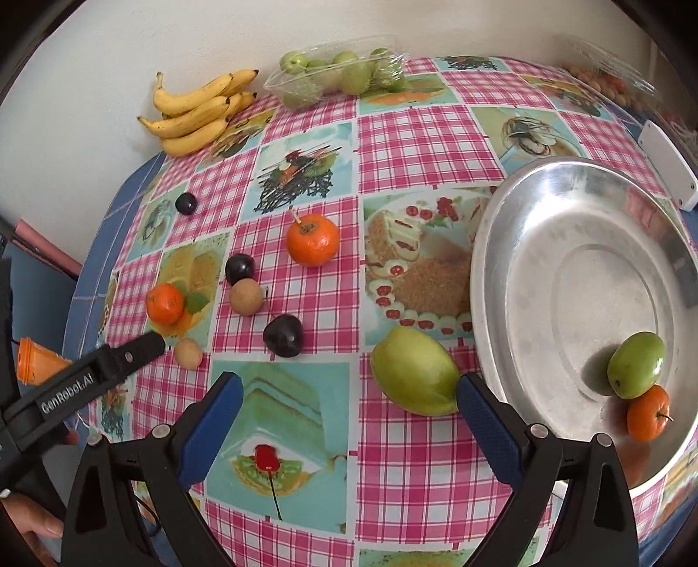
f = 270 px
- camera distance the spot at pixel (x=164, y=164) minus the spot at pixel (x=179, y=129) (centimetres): 8
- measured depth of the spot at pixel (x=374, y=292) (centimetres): 17
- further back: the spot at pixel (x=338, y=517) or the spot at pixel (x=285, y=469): spot at pixel (x=285, y=469)
